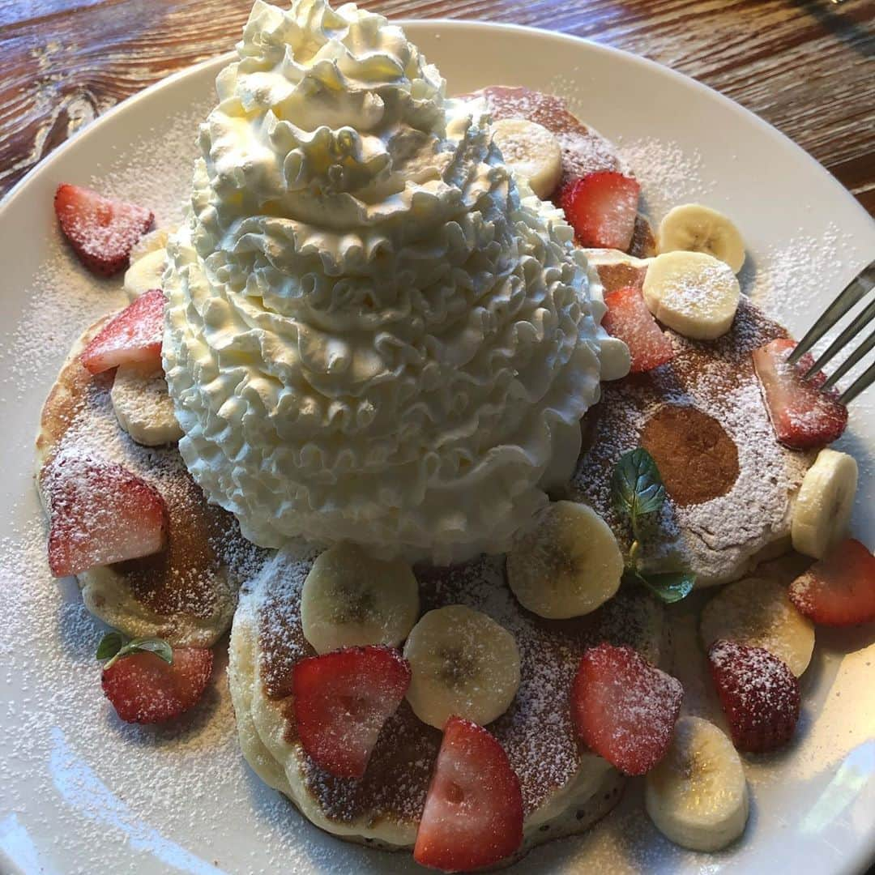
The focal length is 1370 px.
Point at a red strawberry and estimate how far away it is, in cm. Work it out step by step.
Position in the image: (347, 704)
Endpoints: (317, 762), (375, 646)
Size in the image = √((375 − 317)² + (762 − 646)²) = 130 px
Real size ≈ 3.3 cm
Distance = focal length × real size ÷ size in the image = 1370 × 3.3 ÷ 130 = 34.8 cm
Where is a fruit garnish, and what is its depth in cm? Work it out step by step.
Position in the image: (641, 505)
Endpoints: (626, 452), (667, 603)
Size in the image = √((667 − 626)² + (603 − 452)²) = 156 px
Real size ≈ 4.2 cm
Distance = focal length × real size ÷ size in the image = 1370 × 4.2 ÷ 156 = 36.9 cm
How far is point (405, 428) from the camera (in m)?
0.330
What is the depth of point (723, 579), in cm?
37.6
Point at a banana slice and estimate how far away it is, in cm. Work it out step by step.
Position in the image: (698, 788)
Endpoints: (695, 717), (702, 850)
Size in the image = √((702 − 695)² + (850 − 717)²) = 133 px
Real size ≈ 3.4 cm
Distance = focal length × real size ÷ size in the image = 1370 × 3.4 ÷ 133 = 35.0 cm
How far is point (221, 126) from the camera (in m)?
0.324
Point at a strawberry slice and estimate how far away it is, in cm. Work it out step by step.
Position in the image: (469, 802)
Endpoints: (462, 871), (476, 723)
Size in the image = √((476 − 462)² + (871 − 723)²) = 149 px
Real size ≈ 3.7 cm
Distance = focal length × real size ÷ size in the image = 1370 × 3.7 ÷ 149 = 34.0 cm
